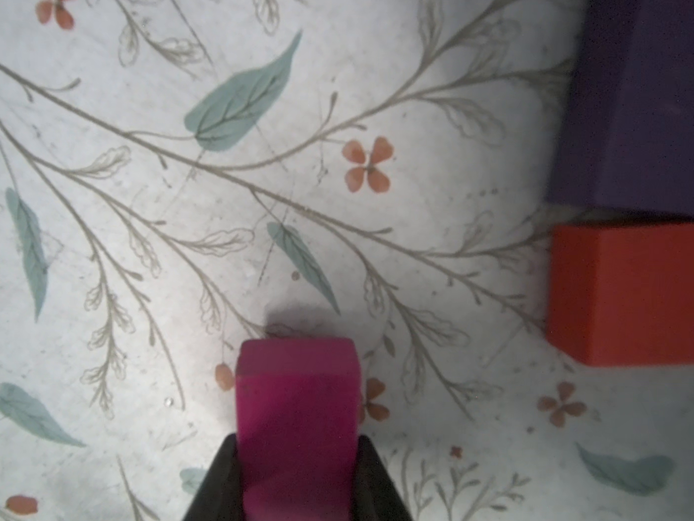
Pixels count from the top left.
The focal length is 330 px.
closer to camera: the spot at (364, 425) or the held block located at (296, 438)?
the held block located at (296, 438)
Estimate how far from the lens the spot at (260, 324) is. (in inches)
3.5 inches
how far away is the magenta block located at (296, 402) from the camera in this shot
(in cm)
7.5 centimetres
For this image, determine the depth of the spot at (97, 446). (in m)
0.093 metres
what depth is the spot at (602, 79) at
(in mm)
77 millimetres
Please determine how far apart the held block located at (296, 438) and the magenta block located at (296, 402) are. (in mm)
9 millimetres
